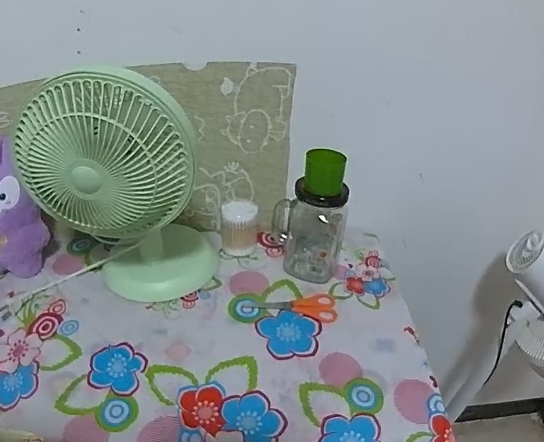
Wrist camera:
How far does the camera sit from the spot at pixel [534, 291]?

64.5 centimetres

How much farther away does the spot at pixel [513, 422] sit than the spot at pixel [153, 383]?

77.0 centimetres

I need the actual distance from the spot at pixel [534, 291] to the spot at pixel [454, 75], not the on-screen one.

38.2 centimetres

